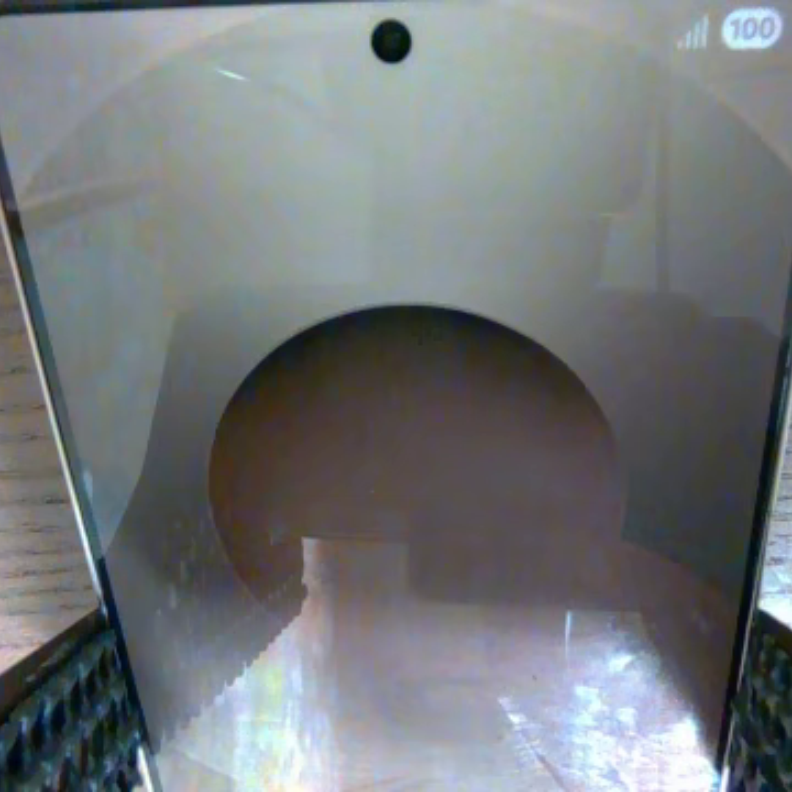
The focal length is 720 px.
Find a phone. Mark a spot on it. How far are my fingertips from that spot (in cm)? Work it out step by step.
Where the fingertips would meet: at (443, 650), depth ≈ 9.5 cm
Phone: at (412, 227), depth ≈ 6.8 cm
Forward = object depth − fingertip depth = 6.8 − 9.5 = -2.7 cm
Right of the fingertips ≈ -0.3 cm
Down from the fingertips ≈ -5.0 cm
Straight-line distance = √(forward² + right² + down²) = √((-2.7)² + (-0.3)² + (-5.0)²) = 5.7 cm
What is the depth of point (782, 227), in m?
0.068
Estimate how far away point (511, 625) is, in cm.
8.6
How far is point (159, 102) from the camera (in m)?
0.064
